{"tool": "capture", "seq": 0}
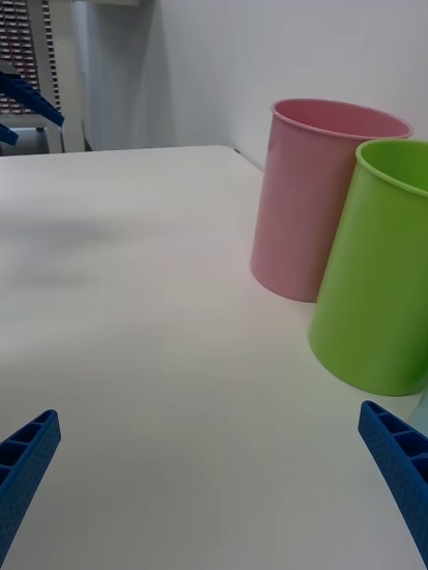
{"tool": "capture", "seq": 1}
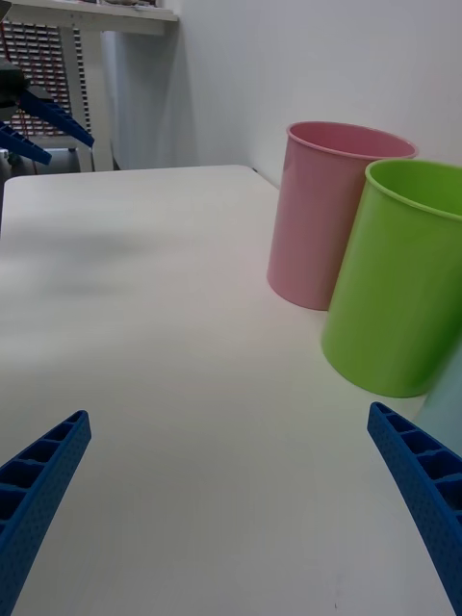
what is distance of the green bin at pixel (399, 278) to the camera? roughly 34.7cm
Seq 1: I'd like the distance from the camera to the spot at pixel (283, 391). roughly 42.6cm
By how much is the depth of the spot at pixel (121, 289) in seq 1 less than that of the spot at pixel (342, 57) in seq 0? 11.3cm
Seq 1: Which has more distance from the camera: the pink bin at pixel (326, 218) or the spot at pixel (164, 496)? the pink bin at pixel (326, 218)
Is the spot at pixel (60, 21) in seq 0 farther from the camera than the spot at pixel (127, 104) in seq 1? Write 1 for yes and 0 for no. 0
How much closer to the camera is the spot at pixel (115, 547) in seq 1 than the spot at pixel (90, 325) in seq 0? 18.4cm
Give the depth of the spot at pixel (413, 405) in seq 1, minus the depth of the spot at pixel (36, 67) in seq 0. -146.9cm
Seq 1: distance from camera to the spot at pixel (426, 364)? roughly 39.5cm
